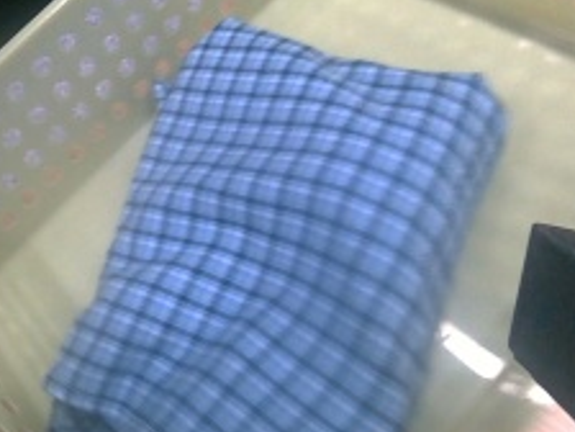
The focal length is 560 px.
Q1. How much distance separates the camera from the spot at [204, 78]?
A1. 23.1 centimeters

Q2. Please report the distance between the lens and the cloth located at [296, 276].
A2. 18.8 centimeters

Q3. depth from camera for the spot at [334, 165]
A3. 18.5 centimeters

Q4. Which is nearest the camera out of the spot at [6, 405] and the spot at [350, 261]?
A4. The spot at [350, 261]

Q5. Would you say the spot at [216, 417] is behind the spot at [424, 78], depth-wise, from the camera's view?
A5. No

